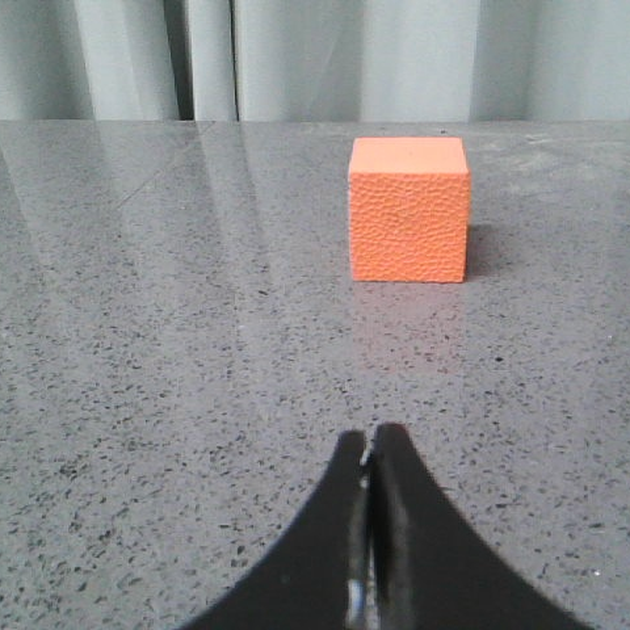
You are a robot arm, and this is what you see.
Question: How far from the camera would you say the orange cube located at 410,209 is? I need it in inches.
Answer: ~12.5 inches

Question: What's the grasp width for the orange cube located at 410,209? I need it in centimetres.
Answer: ~6.0 centimetres

